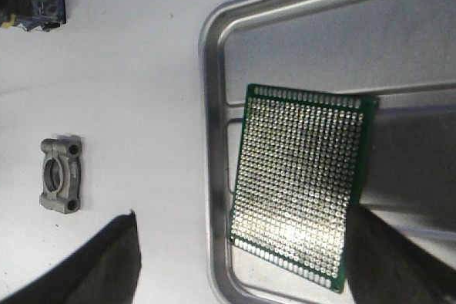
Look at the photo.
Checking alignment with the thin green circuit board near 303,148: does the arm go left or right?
right

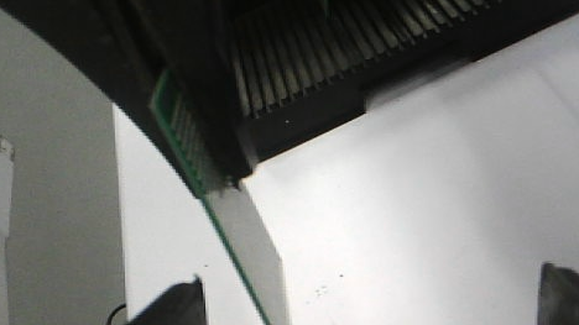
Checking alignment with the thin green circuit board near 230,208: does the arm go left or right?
left

